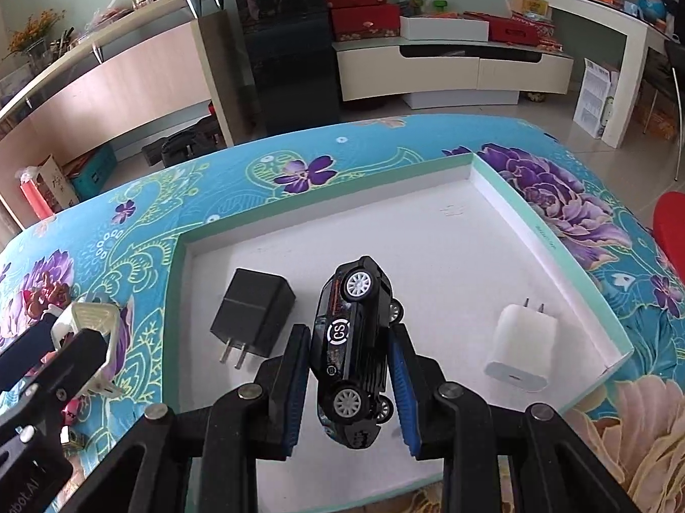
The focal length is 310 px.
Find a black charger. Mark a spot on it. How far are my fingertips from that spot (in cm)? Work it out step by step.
Where the fingertips would meet: at (348, 339), depth ≈ 12.9 cm
Black charger: at (253, 316), depth ≈ 19.0 cm
Ahead = object depth - fingertip depth = 19.0 - 12.9 = 6.1 cm
Right of the fingertips ≈ -6.0 cm
Down from the fingertips ≈ 0.3 cm
Straight-line distance = √(ahead² + right² + down²) = √(6.1² + (-6.0)² + 0.3²) = 8.6 cm
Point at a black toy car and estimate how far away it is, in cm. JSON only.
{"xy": [355, 351], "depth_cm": 10.4}
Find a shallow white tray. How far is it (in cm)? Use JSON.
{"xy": [550, 255], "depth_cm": 20.7}
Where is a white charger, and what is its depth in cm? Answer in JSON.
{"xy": [522, 346], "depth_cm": 15.3}
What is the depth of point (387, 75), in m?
1.137
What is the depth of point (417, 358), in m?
0.096
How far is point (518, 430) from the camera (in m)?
0.065
